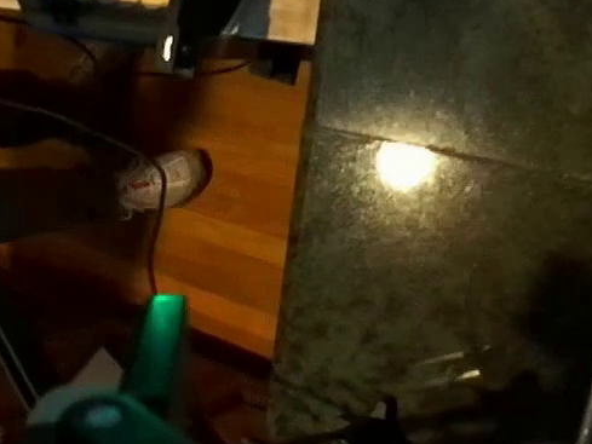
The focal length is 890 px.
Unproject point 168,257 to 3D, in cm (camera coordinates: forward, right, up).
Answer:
(179.0, -25.9, -7.2)

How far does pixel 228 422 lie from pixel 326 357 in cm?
96.7

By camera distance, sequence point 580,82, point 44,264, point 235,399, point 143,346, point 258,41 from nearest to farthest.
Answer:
point 143,346
point 580,82
point 258,41
point 235,399
point 44,264

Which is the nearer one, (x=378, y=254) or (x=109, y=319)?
(x=378, y=254)

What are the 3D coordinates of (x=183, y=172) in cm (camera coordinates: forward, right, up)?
(165.5, -21.2, 9.3)

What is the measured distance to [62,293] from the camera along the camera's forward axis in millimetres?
1822

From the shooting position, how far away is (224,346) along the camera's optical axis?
172.8 centimetres

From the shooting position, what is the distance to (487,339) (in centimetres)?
47.6

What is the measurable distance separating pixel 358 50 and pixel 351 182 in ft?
0.240

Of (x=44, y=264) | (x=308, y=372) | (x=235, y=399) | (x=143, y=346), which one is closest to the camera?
(x=143, y=346)

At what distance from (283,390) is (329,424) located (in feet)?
0.119

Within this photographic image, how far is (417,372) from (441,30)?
187 mm

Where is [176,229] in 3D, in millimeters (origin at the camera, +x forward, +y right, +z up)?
(1771, -241, -15)

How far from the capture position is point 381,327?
0.509 meters

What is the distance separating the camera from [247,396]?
1556 millimetres

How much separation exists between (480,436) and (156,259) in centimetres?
137.8

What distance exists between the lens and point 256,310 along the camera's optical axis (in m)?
1.697

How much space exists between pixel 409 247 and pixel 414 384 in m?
0.079

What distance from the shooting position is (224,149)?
167.4 cm

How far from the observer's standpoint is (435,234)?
1.584 ft

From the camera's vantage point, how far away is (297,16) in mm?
629

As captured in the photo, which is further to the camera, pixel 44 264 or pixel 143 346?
pixel 44 264

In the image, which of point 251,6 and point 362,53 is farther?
point 251,6
